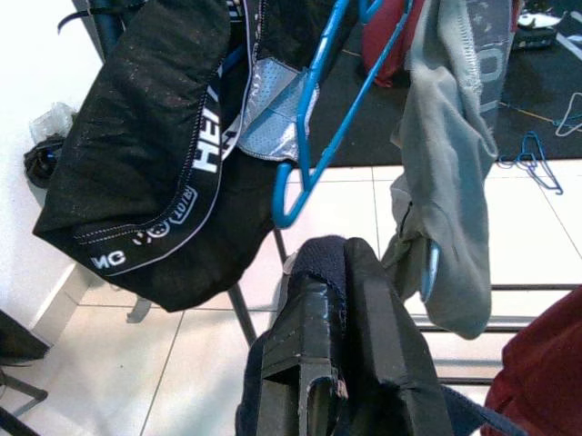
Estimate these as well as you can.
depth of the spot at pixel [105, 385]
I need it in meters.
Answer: 0.863
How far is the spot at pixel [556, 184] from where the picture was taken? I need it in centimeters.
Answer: 112.8
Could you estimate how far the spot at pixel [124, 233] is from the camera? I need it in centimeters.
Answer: 26.5
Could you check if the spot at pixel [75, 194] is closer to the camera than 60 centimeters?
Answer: yes
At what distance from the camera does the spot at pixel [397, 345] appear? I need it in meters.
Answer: 0.064
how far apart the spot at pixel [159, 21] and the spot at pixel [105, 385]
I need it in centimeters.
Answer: 89.8
